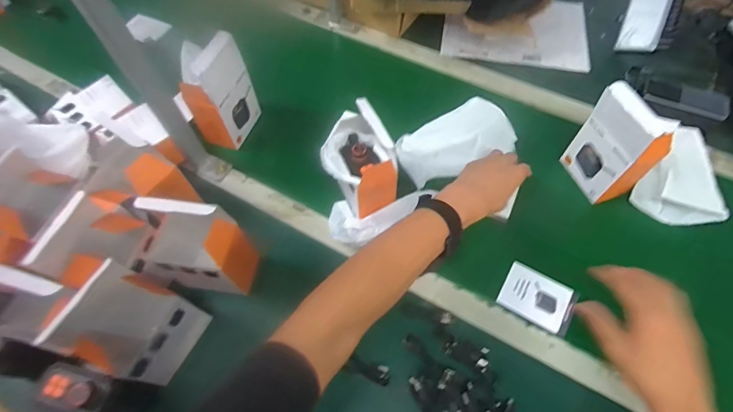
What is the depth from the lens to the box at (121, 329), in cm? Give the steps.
Edges: (69, 299), (184, 361)
Actual size across the line of sight ≈ 14.8 cm
Size in the image = sqrt((184 - 69)^2 + (361 - 299)^2) = 131 px
Focal length ≈ 380 px
Distance = focal length * actual size / size in the image = 380 * 14.8 / 131 = 42.9 cm
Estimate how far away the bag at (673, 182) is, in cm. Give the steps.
Edges: (628, 200), (724, 200)
Actual size across the line of sight ≈ 14.4 cm
Size in the image = 724 - 628 = 96 px
Distance = focal length * actual size / size in the image = 380 * 14.4 / 96 = 57.0 cm
